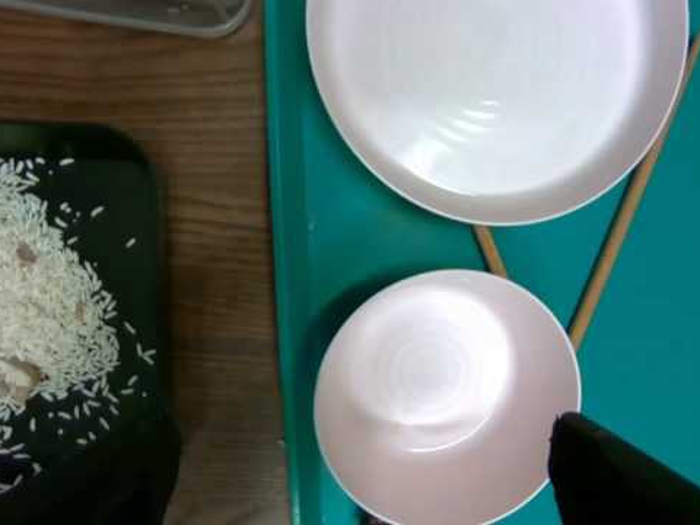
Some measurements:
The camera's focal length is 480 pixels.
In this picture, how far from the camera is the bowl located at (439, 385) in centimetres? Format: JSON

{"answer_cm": 24.7}

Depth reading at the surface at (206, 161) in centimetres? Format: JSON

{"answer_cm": 23.7}

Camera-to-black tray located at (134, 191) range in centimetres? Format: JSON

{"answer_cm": 23.3}

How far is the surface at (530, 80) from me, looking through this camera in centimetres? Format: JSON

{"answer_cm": 24.0}

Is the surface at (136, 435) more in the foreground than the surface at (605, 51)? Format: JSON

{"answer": true}

